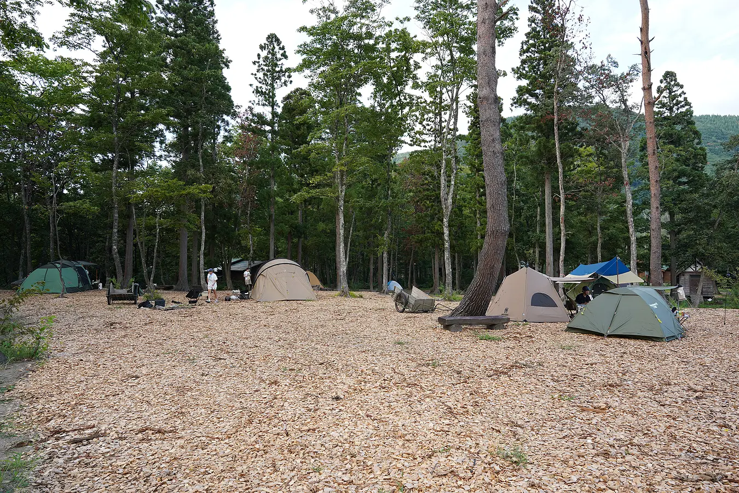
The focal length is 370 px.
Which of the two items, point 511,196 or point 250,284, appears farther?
point 511,196

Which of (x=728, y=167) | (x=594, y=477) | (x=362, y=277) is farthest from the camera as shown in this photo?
(x=362, y=277)

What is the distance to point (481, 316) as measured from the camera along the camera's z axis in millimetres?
9070

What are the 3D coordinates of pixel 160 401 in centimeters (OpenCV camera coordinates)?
(-262, 194, 466)

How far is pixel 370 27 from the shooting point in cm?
1906

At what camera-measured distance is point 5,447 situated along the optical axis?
3504mm

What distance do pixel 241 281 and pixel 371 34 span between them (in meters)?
25.7

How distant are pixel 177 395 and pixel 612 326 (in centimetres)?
897

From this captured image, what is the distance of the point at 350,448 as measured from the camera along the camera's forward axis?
347 centimetres

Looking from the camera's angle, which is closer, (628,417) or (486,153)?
(628,417)

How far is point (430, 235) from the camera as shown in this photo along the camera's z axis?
26812 millimetres

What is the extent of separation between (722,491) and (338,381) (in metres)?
3.98

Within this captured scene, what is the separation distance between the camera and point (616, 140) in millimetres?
21031

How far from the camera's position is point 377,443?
3.54m

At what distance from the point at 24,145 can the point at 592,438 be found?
29249mm

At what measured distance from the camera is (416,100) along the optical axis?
70.4ft

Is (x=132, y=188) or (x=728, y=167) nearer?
(x=132, y=188)

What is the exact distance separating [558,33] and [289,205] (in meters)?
19.4

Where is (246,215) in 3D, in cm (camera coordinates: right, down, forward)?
(-929, -237, 2802)

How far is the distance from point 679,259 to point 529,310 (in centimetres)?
2314

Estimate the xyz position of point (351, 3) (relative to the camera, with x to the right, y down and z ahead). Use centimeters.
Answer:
(-89, -1221, 1873)

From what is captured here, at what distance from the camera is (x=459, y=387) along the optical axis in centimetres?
505

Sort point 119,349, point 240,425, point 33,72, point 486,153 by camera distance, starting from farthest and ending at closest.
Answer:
point 33,72 → point 486,153 → point 119,349 → point 240,425
